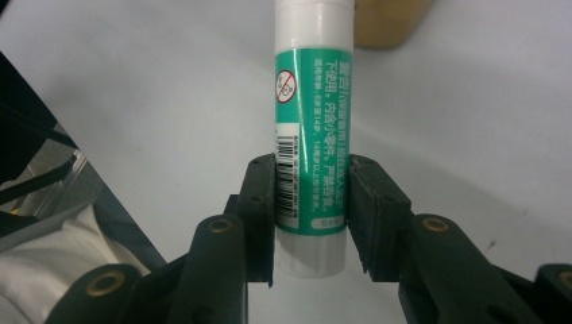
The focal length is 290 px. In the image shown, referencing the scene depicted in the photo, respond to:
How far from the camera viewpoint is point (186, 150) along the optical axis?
199 mm

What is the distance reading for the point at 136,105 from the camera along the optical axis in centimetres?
23.2

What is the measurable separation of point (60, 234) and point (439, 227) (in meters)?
0.314

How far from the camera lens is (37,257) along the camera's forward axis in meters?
0.241

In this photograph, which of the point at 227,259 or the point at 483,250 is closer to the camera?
the point at 227,259

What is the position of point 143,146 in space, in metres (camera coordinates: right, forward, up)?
(-0.106, 0.218, 0.011)

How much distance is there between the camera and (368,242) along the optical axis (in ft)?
0.231

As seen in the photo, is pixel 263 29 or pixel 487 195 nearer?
pixel 487 195

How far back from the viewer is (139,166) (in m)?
0.215

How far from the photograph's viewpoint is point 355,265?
140 millimetres

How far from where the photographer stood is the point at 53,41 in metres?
0.313

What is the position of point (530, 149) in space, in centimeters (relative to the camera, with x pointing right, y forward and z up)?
(10.1, 12.0, 0.5)

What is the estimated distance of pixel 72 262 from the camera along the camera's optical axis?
9.26 inches

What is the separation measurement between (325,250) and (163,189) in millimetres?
150

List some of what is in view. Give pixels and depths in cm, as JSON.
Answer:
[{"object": "glue stick", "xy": [310, 127], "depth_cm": 7.8}]

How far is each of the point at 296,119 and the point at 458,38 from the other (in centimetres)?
11.3

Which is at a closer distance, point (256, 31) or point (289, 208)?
point (289, 208)

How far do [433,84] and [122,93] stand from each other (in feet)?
0.762
